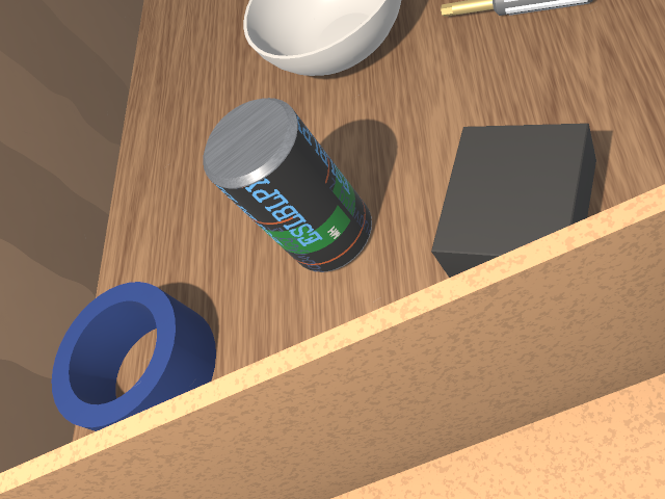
[request] Determine the distance from the can at 287,184 to the surface at 461,199. Answer in m.
[reply] Best guess: 0.109 m.
[request] Could you estimate how far the can at 287,184 is from the camera (m)?
[reply] Somewhere near 0.395 m.
[request] Who is nearer to the camera, the surface at 110,9 or the surface at 294,157?
[reply] That's the surface at 294,157.
[request] Say how far the surface at 56,253 is from the box at 512,190. Answer in m.
[reply] ~0.577 m
[request] Pick the nearer of the surface at 659,395 and the box at 512,190.
[reply] Pretty sure it's the surface at 659,395.
[request] Is the surface at 56,253 nearer to the point the photo was taken from than the surface at 163,383?
[reply] no
[request] Find the distance between the surface at 261,183 and the camera. Answer in m.
[reply] I'd say 0.387 m.
[request] Measure how far the surface at 659,395 and the surface at 261,183 are from each other. Answer in m.
[reply] Approximately 0.247 m.
